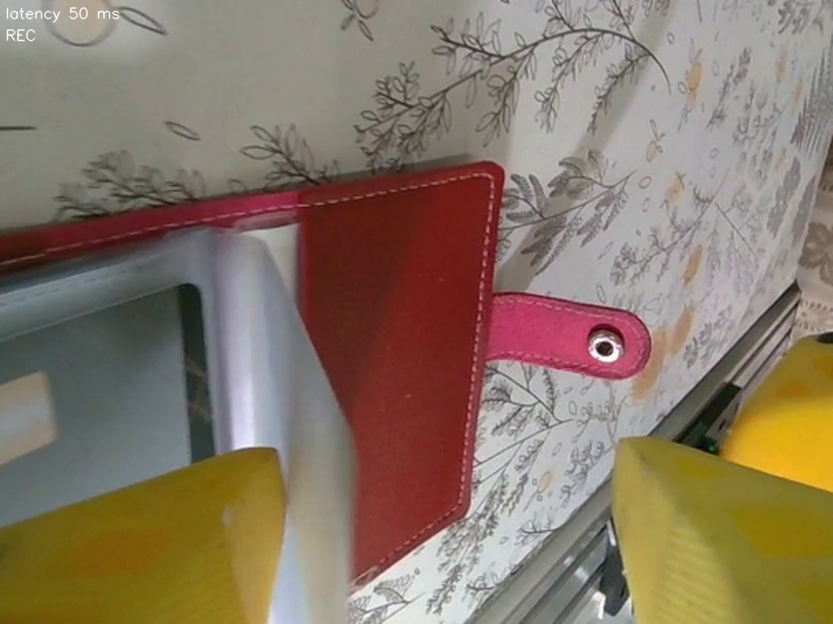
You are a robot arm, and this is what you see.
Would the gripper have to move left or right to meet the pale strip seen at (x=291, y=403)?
Left
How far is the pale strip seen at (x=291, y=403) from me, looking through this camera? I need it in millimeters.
116 mm
